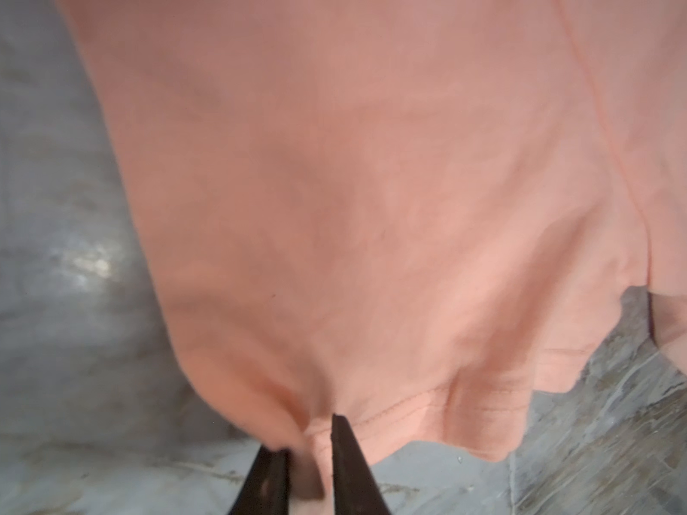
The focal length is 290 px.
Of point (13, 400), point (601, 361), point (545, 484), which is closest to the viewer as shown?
point (13, 400)

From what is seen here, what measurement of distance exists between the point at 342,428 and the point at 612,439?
0.247 metres

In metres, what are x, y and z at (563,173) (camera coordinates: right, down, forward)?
(0.074, -0.027, 0.109)

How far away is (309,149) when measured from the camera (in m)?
0.072

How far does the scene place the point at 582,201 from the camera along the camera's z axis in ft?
0.382

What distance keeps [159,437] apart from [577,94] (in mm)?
162

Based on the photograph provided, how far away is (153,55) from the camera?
5.3 centimetres

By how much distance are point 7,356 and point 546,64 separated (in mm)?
156

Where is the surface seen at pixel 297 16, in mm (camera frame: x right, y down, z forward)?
(-10, -48, 63)

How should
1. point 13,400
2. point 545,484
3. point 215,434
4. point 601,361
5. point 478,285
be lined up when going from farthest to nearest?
point 545,484 → point 601,361 → point 478,285 → point 215,434 → point 13,400

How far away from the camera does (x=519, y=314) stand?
119 millimetres

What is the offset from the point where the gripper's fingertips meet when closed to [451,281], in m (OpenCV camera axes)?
(0.047, -0.047, 0.012)

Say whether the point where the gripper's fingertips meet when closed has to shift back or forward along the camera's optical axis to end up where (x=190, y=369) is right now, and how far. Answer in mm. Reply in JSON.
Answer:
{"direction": "back", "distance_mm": 17}

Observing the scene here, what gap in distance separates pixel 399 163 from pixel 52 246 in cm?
8.4

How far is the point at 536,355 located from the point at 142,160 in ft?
0.469

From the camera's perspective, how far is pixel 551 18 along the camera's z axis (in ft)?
0.292

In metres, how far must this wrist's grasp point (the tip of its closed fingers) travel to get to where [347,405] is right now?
0.016

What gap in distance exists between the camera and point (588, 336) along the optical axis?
15.0 centimetres

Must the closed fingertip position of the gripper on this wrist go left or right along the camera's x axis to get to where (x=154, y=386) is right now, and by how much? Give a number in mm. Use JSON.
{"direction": "left", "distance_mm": 41}

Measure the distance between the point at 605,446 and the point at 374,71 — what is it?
287 mm

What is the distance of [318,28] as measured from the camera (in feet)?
0.213

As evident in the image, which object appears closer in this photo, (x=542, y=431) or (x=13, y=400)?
(x=13, y=400)

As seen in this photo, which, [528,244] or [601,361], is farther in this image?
[601,361]

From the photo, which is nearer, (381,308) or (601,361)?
(381,308)

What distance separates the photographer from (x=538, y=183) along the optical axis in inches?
4.16

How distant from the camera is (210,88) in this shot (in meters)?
0.060

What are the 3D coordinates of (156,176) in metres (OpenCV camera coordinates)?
(-0.041, -0.016, 0.059)
